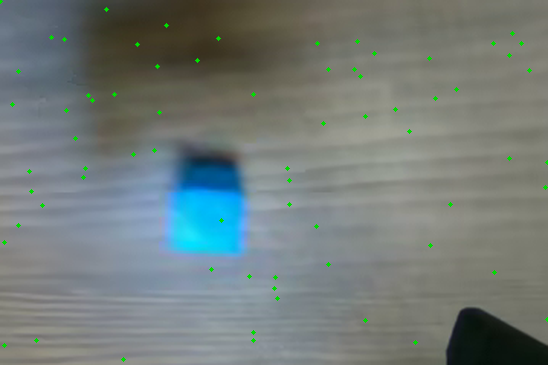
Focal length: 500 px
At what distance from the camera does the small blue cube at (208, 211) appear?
0.179 meters
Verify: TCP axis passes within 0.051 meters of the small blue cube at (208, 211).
yes
